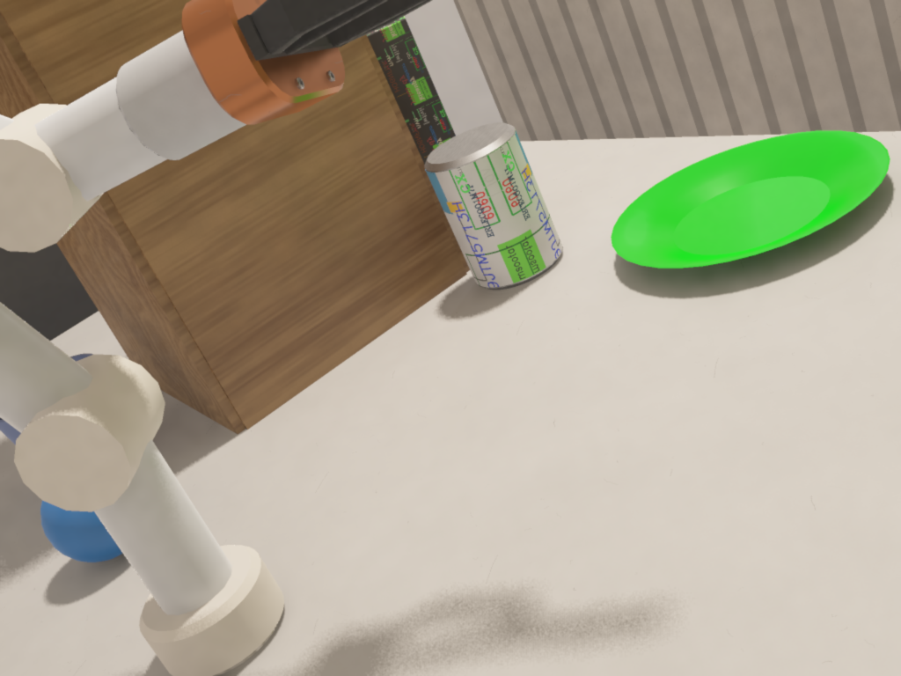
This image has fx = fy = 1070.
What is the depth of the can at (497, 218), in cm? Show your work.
True size ≈ 12.3 cm
Edge pixels: (463, 133), (524, 283)
Size in the image = √((524 − 463)² + (283 − 133)²) = 162 px
Depth = focal length × true size / size in the image = 1070 × 12.3 / 162 = 81.2 cm
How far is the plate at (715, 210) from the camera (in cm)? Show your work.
True size ≈ 19.2 cm
Edge pixels: (613, 245), (888, 153)
Size in the image = √((888 − 613)² + (245 − 153)²) = 290 px
Depth = focal length × true size / size in the image = 1070 × 19.2 / 290 = 70.8 cm
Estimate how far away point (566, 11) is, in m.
1.320
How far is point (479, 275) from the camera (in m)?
0.828
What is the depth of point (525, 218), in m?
0.799
